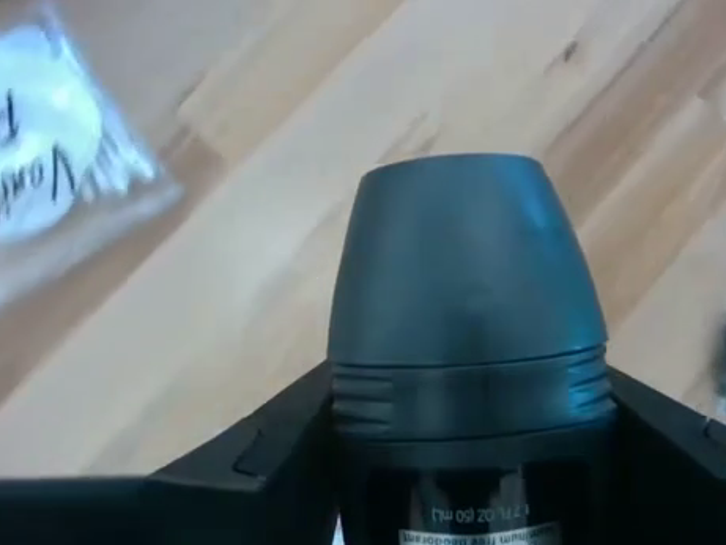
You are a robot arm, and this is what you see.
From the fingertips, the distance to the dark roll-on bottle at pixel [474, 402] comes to 0.037m.
